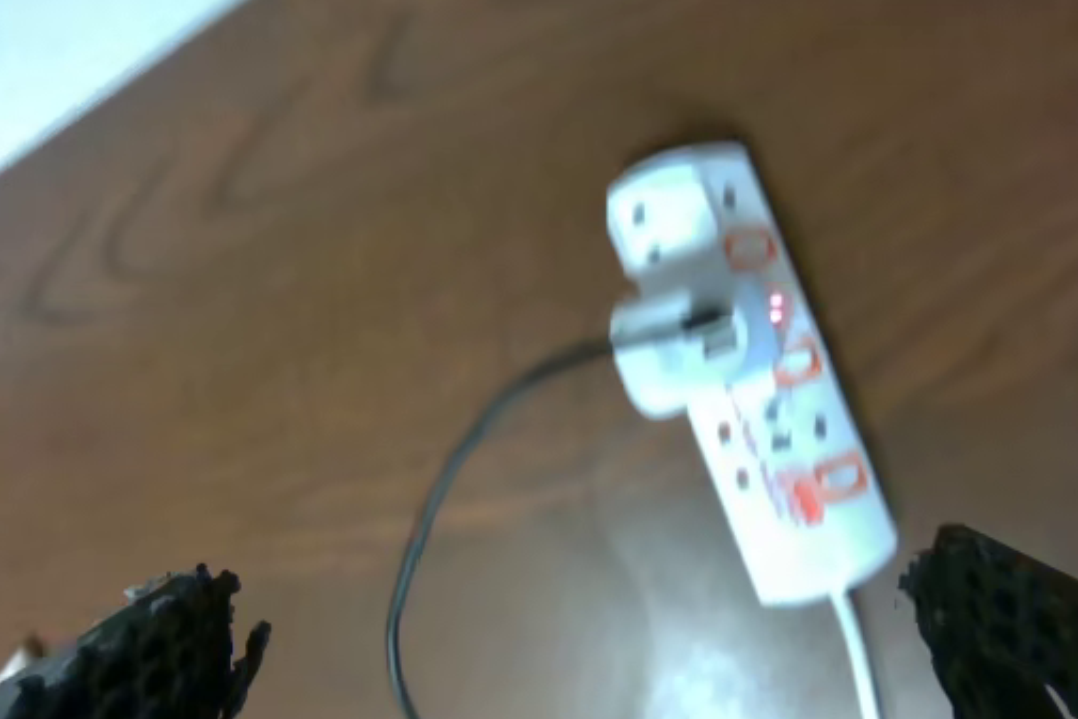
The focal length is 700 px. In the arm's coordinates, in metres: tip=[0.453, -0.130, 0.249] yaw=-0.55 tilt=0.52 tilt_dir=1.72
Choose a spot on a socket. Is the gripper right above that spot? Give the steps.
Socket: pixel (769, 380)
Going straight down, the gripper lands at: (728, 416)
Offset right in the image ≈ 0.018 m
Offset up in the image ≈ 0.017 m
Image right, in the arm's axes = (cos(yaw), sin(yaw)) = (cos(-0.55), sin(-0.55)) = (0.853, -0.523)
Image up, in the arm's axes = (-sin(yaw), cos(yaw)) = (0.523, 0.853)
Move = offset right · image right + offset up · image up = 0.018 · (0.853, -0.523) + 0.017 · (0.523, 0.853) = (0.024, 0.005) m
Target = tip + move = (0.453, -0.130) + (0.024, 0.005) = (0.477, -0.125) m
Distance to move = √(0.024² + 0.005²) = 0.025 m
Lined up (within 0.02 m)? 0.025 ≥ 0.02, so no
